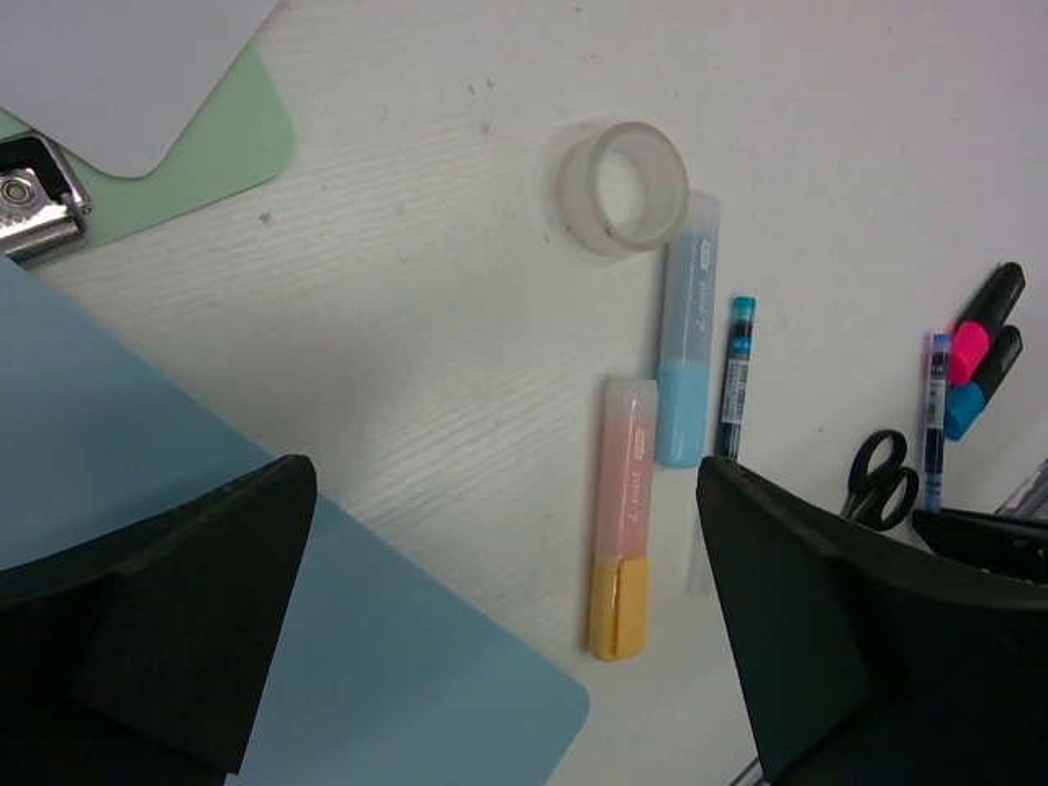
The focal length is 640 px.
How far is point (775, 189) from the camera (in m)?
0.311
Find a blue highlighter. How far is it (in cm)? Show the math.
Location: (682, 375)
Endpoints: (677, 468), (695, 191)
Apparent size = sqrt((695 - 677)^2 + (468 - 191)^2) = 278 px
Actual size ≈ 11.7 cm
Depth = focal length * actual size / apparent size = 640 * 11.7 / 278 = 26.9 cm
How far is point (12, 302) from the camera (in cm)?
15.4
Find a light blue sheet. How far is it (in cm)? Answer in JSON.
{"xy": [395, 686], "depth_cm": 21.7}
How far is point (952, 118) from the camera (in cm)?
38.9
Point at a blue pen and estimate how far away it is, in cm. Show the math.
Location: (940, 343)
Endpoints: (929, 509), (940, 335)
Apparent size = sqrt((940 - 929)^2 + (509 - 335)^2) = 174 px
Actual size ≈ 10.9 cm
Depth = focal length * actual size / apparent size = 640 * 10.9 / 174 = 40.1 cm
